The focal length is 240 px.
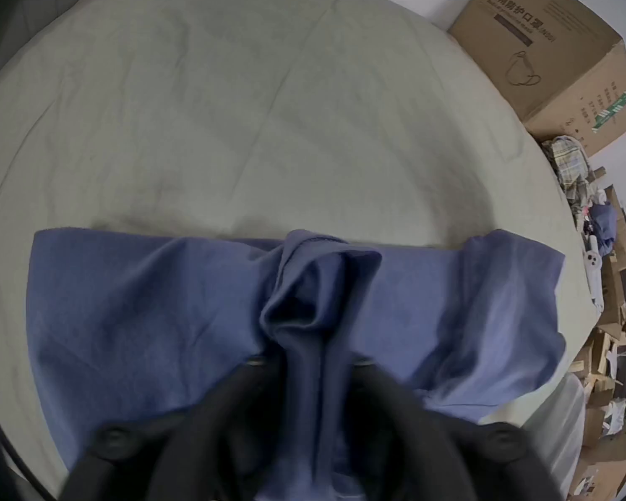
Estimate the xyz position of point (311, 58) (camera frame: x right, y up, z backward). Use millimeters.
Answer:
(-1, 166, -162)

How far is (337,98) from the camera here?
16.0cm

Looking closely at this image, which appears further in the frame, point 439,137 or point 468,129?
point 468,129

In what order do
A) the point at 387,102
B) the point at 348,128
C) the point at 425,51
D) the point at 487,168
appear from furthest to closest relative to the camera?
the point at 425,51 > the point at 487,168 > the point at 387,102 > the point at 348,128

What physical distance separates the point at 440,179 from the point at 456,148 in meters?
0.06

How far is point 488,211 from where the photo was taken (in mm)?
204

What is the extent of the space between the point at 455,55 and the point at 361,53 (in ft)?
1.09

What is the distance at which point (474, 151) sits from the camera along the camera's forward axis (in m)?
0.22

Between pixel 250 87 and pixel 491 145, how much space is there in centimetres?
31.3

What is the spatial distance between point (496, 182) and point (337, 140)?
0.22 m

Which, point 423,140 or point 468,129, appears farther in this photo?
point 468,129

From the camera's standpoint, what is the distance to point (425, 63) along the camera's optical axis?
0.783 ft

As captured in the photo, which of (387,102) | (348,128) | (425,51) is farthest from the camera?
(425,51)

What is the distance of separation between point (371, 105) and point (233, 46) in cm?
12.6

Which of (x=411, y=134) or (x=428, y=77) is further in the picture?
(x=428, y=77)

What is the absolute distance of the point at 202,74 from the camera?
0.13m

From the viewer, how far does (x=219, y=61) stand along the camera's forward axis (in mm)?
133

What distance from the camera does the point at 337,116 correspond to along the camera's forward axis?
0.513 feet

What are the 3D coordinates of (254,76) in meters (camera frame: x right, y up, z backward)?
(-0.043, 0.127, -0.140)

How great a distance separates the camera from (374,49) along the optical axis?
0.20 meters

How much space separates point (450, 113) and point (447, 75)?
0.372ft

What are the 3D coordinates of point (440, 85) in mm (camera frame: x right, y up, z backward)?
(169, 217, -234)

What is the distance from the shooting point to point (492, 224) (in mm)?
203
